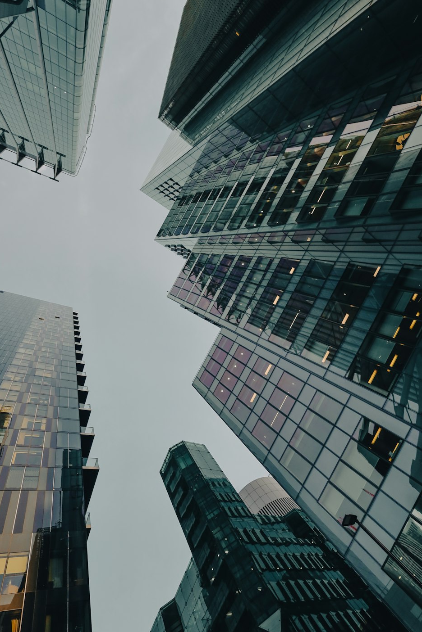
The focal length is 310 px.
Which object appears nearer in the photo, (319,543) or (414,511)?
(414,511)

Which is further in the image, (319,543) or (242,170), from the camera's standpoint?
(319,543)

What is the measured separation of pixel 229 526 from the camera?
3851 centimetres

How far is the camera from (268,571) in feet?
108

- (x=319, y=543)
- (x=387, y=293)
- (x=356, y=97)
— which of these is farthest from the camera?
(x=319, y=543)

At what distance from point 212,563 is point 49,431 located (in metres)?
26.6

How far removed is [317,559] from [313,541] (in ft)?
21.8

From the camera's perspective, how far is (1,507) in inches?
751

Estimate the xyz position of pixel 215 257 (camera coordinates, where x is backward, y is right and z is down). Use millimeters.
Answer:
(-41851, 562, -7909)

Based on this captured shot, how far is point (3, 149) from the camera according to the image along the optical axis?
6040 cm

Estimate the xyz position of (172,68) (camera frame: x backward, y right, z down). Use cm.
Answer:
(-7355, -916, -5801)

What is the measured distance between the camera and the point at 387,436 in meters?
14.4

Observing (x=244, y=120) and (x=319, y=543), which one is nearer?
(x=244, y=120)

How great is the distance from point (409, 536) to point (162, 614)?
5432 cm

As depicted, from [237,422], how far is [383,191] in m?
19.7

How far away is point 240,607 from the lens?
1212 inches

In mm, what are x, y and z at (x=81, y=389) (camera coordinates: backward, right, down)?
(-44013, -18719, 10669)

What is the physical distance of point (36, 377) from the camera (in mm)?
37807

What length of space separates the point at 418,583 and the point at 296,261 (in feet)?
68.0

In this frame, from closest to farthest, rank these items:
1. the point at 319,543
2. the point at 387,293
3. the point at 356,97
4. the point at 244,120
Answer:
the point at 387,293
the point at 356,97
the point at 244,120
the point at 319,543

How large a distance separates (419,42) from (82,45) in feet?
93.7

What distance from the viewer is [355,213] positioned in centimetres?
1920

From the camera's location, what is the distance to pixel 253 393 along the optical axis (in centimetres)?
2580
